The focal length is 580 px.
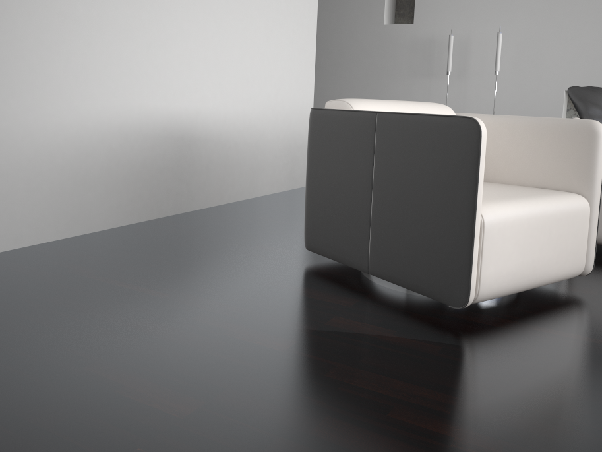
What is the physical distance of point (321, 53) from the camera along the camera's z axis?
603 centimetres

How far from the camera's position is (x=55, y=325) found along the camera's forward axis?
1.75 metres

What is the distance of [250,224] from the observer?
3.23 meters

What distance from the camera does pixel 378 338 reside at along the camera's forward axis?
176 centimetres

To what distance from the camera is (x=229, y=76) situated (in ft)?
11.9

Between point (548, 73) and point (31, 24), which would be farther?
point (548, 73)

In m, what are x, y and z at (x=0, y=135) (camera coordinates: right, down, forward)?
(-1.24, -0.37, 2.37)

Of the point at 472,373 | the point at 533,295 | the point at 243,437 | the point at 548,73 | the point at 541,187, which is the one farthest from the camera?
the point at 548,73

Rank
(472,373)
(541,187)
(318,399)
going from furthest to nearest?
1. (541,187)
2. (472,373)
3. (318,399)

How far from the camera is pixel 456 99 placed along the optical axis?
213 inches

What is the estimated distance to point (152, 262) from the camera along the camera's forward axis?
7.95ft

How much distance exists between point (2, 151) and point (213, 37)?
1.50m

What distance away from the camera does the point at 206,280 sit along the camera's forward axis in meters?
2.22

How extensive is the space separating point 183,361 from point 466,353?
780mm

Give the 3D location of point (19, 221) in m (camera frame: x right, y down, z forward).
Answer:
(-1.22, -0.02, 2.52)

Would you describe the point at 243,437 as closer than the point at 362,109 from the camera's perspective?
Yes

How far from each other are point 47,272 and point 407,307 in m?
1.35

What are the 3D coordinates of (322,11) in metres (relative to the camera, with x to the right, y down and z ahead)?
(0.23, -2.26, 5.95)

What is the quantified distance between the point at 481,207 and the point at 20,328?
1.41 m

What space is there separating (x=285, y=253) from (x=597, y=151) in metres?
1.33

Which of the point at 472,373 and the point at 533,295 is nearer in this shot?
the point at 472,373

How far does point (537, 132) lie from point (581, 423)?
1.33 m

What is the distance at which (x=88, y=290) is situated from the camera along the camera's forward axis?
6.74 feet
